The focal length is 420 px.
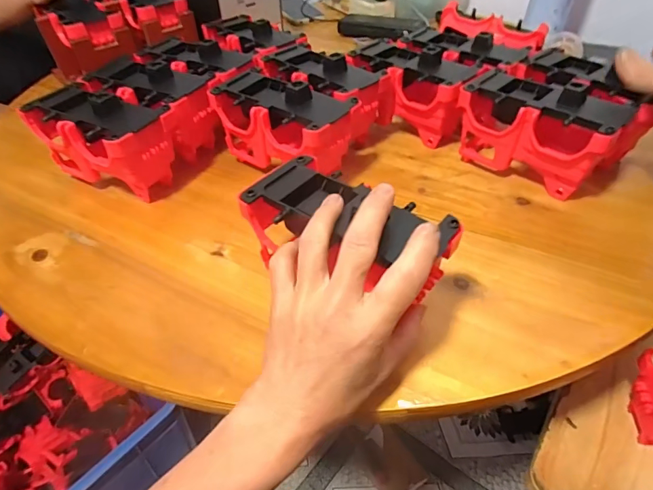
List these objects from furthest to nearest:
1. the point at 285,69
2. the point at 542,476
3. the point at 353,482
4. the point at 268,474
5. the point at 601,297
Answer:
the point at 353,482, the point at 285,69, the point at 542,476, the point at 601,297, the point at 268,474

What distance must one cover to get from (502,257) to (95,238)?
0.392 metres

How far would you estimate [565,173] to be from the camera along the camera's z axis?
16.32 inches

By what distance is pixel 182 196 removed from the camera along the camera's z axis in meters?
0.458

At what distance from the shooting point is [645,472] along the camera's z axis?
42.3 cm

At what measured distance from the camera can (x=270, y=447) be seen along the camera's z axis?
23.4 centimetres

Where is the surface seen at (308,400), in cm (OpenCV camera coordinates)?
(-1.0, 8.9, 23.6)

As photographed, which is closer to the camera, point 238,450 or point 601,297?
point 238,450

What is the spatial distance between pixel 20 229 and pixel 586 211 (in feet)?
1.894

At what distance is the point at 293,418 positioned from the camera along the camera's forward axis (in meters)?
0.236

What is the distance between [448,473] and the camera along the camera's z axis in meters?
0.907

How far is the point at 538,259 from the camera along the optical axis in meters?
0.381

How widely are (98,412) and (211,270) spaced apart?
2.117 feet

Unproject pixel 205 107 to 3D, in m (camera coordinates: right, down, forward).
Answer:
(-0.135, -0.152, 0.460)

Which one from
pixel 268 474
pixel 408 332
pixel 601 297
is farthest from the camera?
pixel 601 297

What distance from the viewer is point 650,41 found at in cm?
75.9

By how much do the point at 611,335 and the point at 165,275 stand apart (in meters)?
0.370

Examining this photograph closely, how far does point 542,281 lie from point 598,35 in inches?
26.70

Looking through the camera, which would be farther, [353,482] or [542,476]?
[353,482]

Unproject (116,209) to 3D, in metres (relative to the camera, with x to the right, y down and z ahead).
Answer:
(-0.225, -0.038, 0.440)

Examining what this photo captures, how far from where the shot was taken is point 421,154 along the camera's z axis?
510 mm

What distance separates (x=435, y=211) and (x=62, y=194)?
1.338ft

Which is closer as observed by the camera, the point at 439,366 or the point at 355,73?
the point at 439,366
